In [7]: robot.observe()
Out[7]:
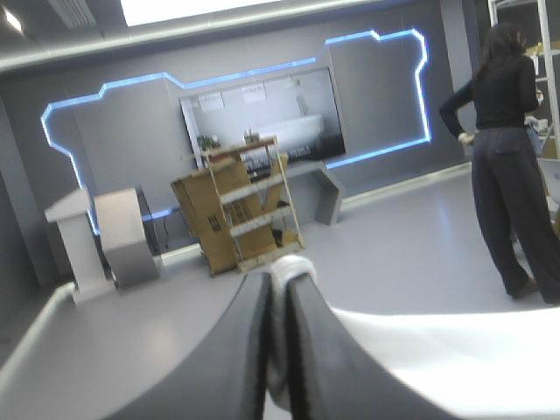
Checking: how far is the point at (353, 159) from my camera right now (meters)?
Around 5.86m.
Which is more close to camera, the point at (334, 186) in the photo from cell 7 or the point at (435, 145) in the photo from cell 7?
The point at (334, 186) in the photo from cell 7 sits closer.
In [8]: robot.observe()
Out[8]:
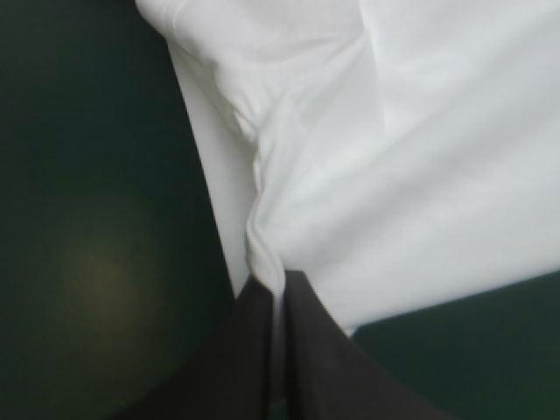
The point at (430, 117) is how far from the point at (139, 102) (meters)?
Around 0.12m, point to point.
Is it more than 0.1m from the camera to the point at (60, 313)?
Yes.
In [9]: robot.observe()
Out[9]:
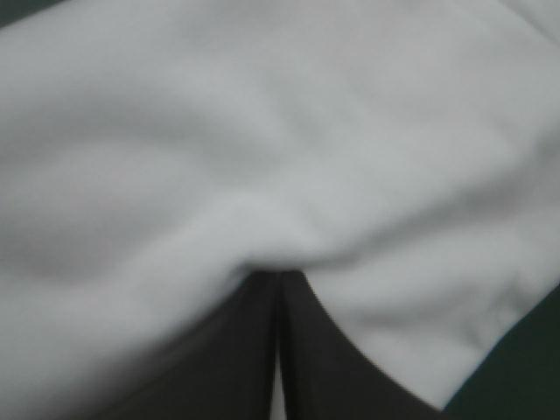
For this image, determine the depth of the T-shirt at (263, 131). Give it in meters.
I'd say 0.12m.
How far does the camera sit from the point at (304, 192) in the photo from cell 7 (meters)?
Approximately 5.40m.
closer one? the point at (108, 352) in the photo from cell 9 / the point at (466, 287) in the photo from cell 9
The point at (108, 352) in the photo from cell 9, by the look of it.
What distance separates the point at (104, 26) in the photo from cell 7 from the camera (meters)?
Around 4.69m.
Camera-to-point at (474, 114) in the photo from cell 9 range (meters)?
I'd say 0.16m.
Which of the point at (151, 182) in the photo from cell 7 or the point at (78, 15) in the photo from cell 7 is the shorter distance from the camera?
The point at (78, 15) in the photo from cell 7 is in front.
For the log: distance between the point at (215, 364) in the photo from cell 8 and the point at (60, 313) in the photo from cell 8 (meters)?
That's roughly 0.14m.
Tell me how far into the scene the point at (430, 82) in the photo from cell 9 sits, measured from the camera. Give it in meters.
I'd say 0.15m.
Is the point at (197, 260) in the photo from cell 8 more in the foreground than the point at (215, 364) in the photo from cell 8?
No.
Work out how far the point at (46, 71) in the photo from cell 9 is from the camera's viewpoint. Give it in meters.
I'd estimate 0.09m.
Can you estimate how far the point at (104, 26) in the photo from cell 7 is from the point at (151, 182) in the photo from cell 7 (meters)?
That's roughly 1.77m.
